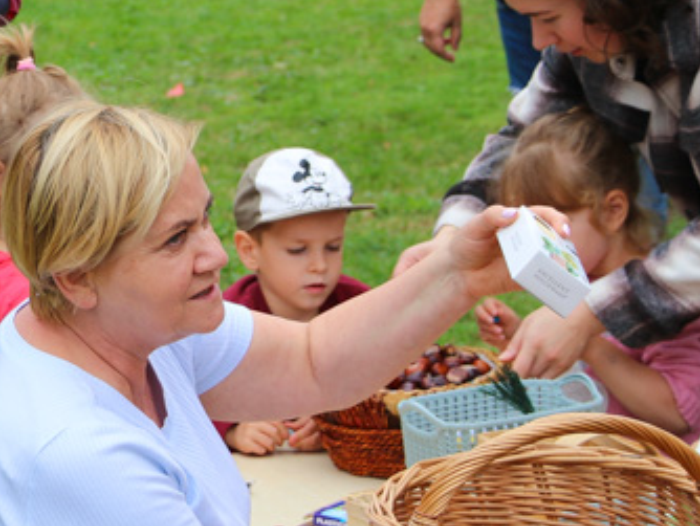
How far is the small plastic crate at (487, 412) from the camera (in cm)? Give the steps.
Opposite edges: (402, 433), (594, 381)
Physical span ≈ 35.9 cm
Apparent span = √((594 - 402)² + (433 - 381)²) = 199 px
Focal length ≈ 1590 px
Distance from the camera = focal length × physical span / apparent span = 1590 × 35.9 / 199 = 286.8 cm
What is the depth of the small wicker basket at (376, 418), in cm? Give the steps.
Opposite edges: (332, 459), (494, 361)
Physical span ≈ 36.2 cm
Apparent span = √((494 - 332)² + (459 - 361)²) = 189 px
Distance from the camera = focal length × physical span / apparent span = 1590 × 36.2 / 189 = 304.5 cm
